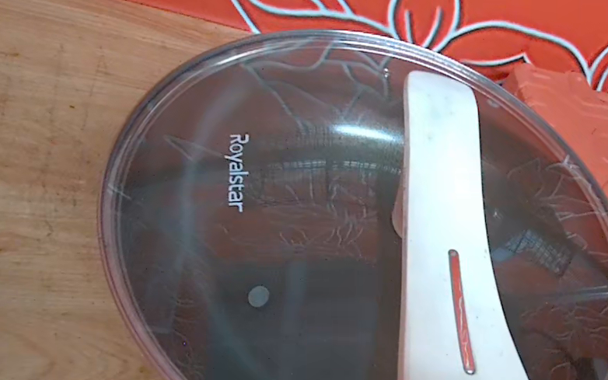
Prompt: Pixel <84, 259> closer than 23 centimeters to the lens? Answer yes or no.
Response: no

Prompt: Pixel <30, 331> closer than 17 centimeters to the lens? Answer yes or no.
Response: no

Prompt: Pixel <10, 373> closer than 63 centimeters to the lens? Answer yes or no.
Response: yes

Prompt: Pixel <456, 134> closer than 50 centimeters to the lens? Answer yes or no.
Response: yes

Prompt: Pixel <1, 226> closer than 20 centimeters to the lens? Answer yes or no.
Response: no

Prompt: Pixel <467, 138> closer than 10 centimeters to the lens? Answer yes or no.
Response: no

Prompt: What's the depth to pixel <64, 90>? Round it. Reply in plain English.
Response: Its depth is about 46 centimeters.

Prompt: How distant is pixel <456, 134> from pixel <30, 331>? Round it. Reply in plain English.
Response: I get 26 centimeters.

